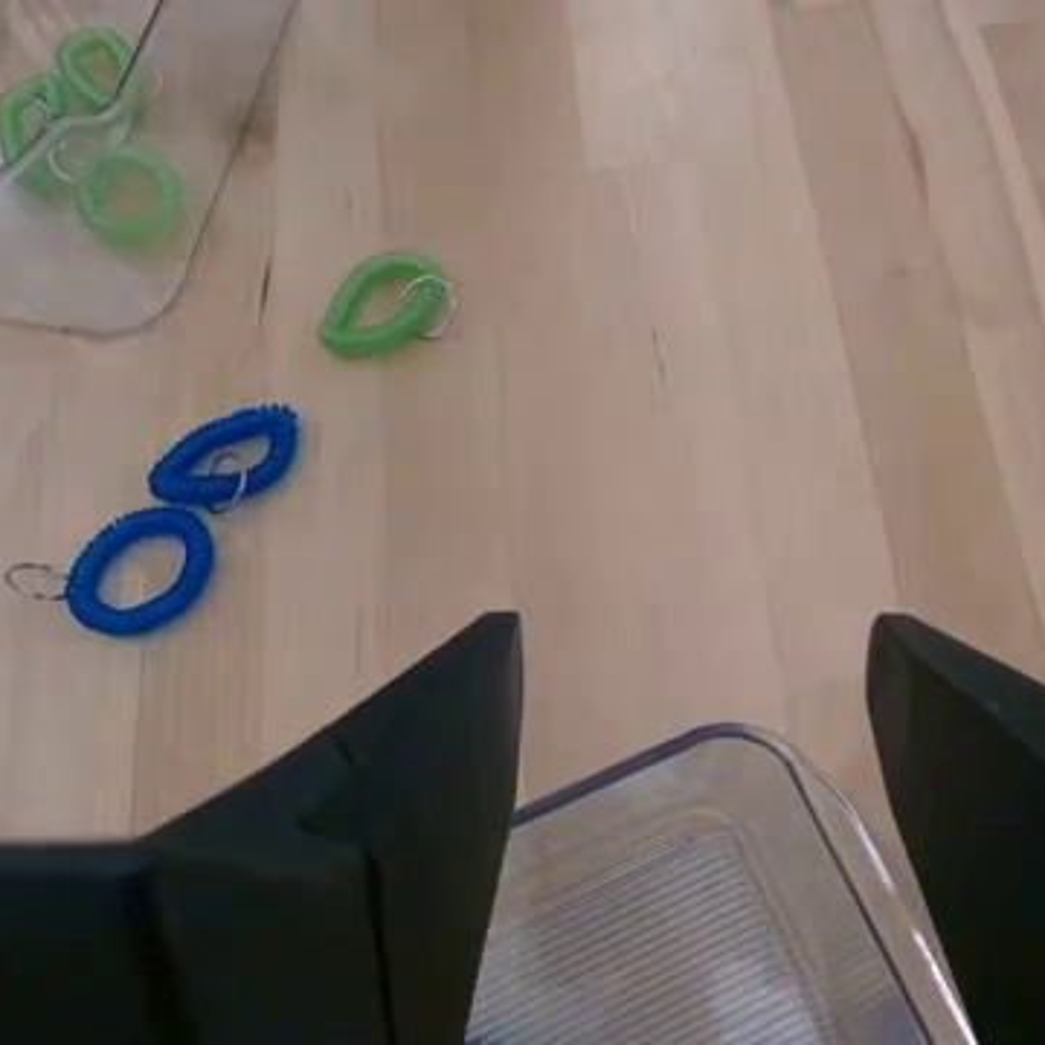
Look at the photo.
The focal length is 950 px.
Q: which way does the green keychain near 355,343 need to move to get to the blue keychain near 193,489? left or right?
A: Left
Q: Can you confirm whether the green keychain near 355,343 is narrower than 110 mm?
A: Yes
